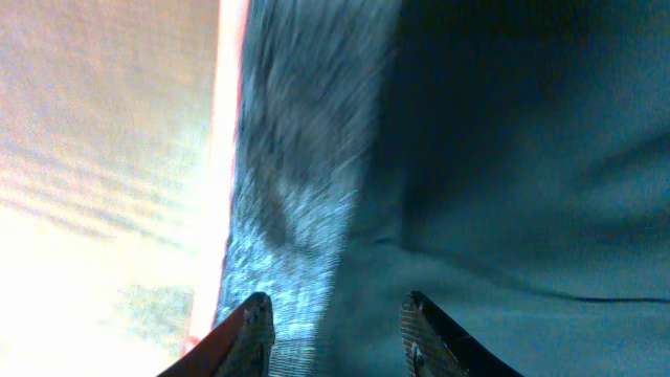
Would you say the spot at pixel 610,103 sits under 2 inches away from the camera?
no

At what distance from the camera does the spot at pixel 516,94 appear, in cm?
9.5 centimetres

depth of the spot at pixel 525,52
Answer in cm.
9.0 centimetres

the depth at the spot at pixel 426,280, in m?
0.120 metres

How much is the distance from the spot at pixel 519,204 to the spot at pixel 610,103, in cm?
3.7 centimetres

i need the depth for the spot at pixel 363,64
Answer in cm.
9.4 centimetres

